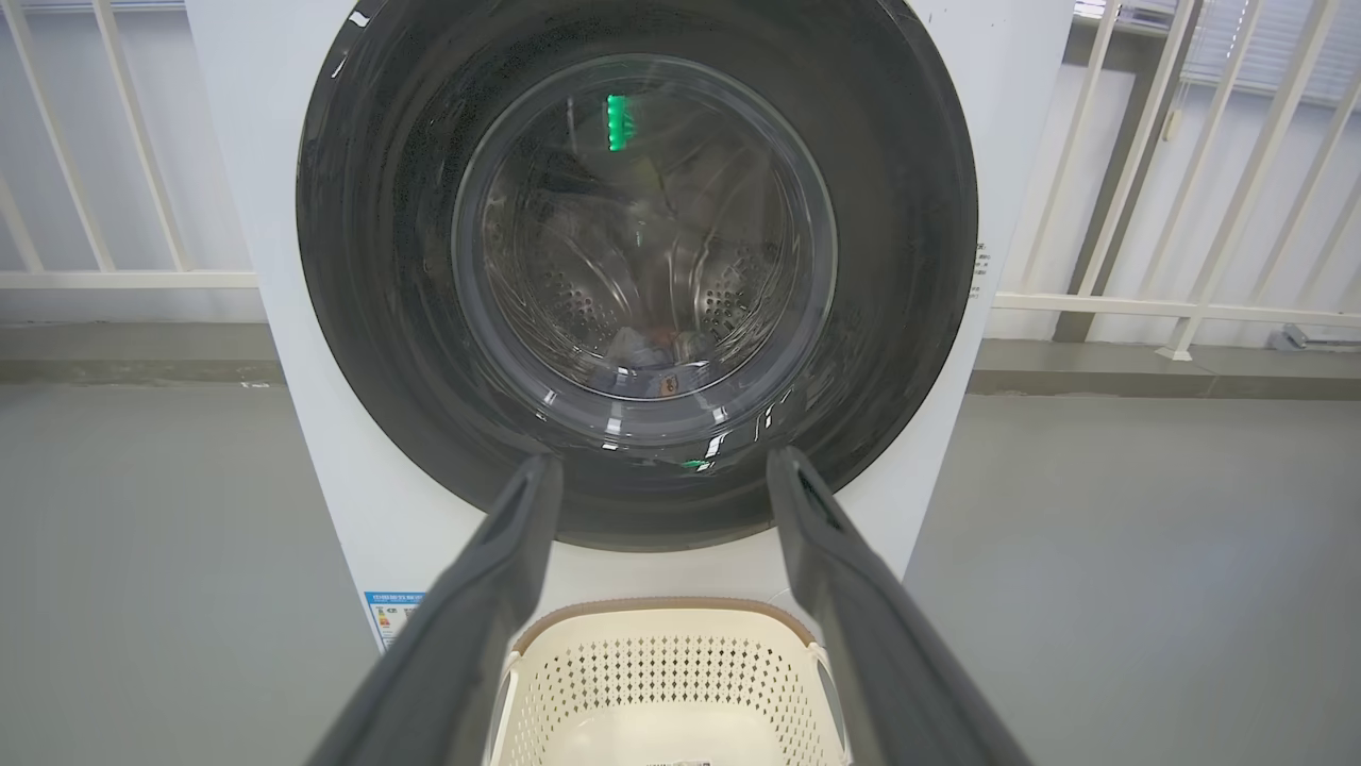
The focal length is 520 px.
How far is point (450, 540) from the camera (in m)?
0.487
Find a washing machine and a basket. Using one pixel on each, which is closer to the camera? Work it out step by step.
Washing machine: pixel (631, 216), depth ≈ 40.9 cm
Basket: pixel (654, 682), depth ≈ 54.2 cm
Depths: 40.9 < 54.2
Closer to the camera: washing machine
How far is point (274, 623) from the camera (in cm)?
62.2
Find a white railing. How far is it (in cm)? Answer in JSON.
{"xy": [1193, 306], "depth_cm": 118.6}
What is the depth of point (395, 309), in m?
0.370
